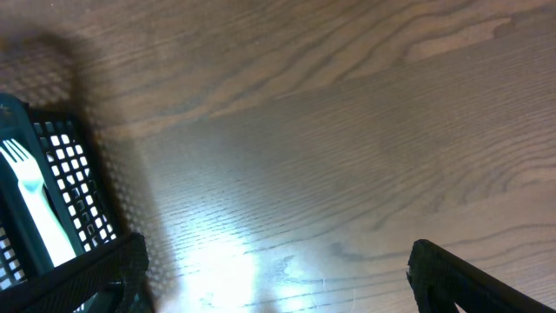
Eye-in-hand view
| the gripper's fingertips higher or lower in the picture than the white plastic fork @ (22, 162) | Lower. |
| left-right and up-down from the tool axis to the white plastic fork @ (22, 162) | 25.6 cm to the left, then 5.2 cm down. |
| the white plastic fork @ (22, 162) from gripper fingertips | 31.6 cm. |
